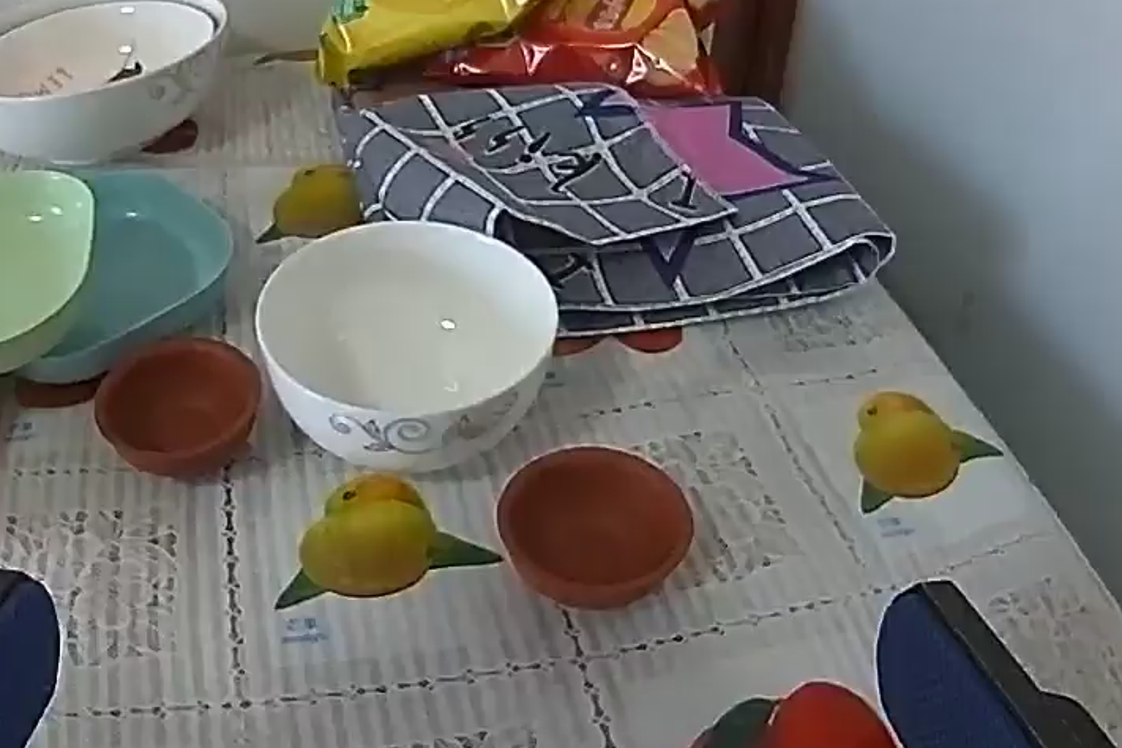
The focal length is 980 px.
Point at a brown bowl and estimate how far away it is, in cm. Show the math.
Position in the image: (592, 523)
Edges: (497, 527), (693, 527)
Size in pixels = 693 - 497 = 196 px
True size ~ 7.1 cm
Depth = focal length * true size / size in pixels = 980 * 7.1 / 196 = 35.5 cm
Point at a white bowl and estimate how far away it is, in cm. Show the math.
Position in the image: (400, 336)
Edges: (259, 346), (551, 346)
Size in pixels = 551 - 259 = 292 px
True size ~ 11.6 cm
Depth = focal length * true size / size in pixels = 980 * 11.6 / 292 = 38.9 cm
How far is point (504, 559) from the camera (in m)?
0.366
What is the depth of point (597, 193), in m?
0.517
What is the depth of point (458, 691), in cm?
31.8
